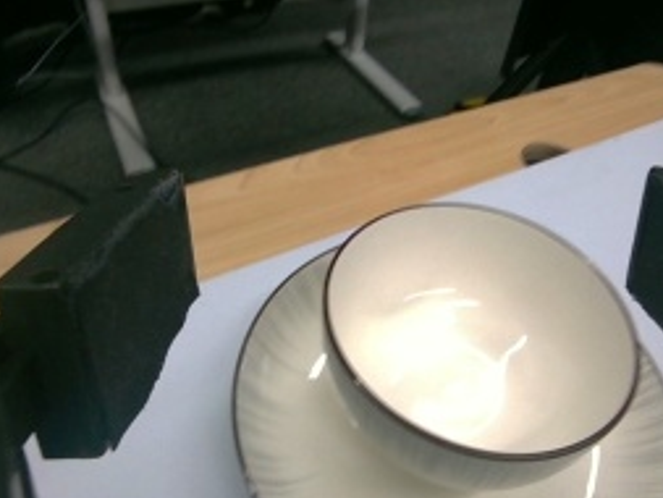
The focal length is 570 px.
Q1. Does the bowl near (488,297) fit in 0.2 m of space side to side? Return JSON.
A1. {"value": true}

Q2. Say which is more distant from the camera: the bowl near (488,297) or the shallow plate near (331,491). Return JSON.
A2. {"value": "bowl"}

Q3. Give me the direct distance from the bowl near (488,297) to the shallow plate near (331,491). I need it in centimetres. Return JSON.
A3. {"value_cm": 10.5}

